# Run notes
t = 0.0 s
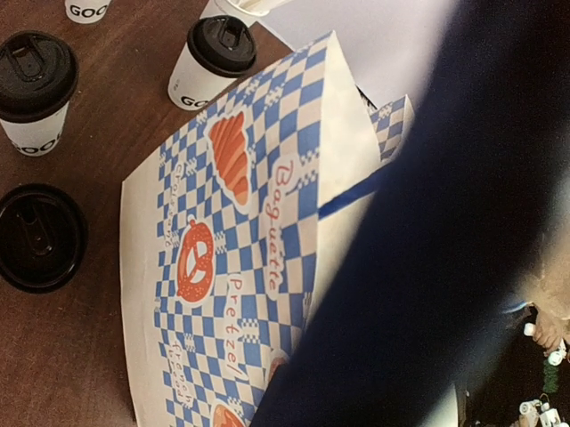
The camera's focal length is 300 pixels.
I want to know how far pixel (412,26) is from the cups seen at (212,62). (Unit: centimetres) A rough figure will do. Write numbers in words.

forty-six centimetres

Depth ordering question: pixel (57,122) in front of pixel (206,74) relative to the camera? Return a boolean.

true

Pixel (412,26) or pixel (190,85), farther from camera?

pixel (412,26)

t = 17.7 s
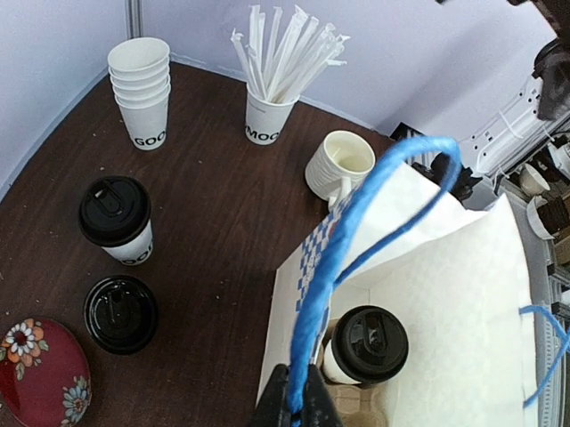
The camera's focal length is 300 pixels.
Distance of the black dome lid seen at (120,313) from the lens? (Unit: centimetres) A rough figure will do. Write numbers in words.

twenty-nine centimetres

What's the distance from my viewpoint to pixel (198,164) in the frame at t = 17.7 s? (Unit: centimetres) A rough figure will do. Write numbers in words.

forty-eight centimetres

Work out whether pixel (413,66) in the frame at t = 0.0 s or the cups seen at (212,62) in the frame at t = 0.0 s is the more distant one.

pixel (413,66) in the frame at t = 0.0 s

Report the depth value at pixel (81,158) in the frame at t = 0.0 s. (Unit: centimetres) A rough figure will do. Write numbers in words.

twenty-seven centimetres

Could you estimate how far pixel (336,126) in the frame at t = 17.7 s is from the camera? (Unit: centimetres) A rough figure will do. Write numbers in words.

sixty-one centimetres

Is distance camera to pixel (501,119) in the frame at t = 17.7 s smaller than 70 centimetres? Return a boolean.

true

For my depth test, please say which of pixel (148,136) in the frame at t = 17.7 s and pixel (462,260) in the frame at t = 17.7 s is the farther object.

pixel (148,136) in the frame at t = 17.7 s

